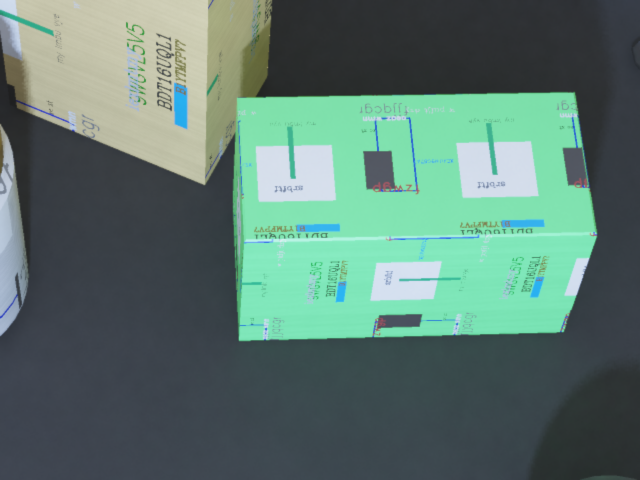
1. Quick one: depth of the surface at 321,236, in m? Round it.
It's about 0.72 m away.
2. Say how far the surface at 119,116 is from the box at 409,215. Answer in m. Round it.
I get 0.14 m.
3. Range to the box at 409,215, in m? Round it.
It's roughly 0.73 m from the lens.
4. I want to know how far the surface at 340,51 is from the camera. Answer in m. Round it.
It's about 0.86 m away.
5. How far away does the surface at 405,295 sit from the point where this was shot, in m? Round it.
Depth: 0.76 m.
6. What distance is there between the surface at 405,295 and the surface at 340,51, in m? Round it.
About 0.15 m, straight-line.
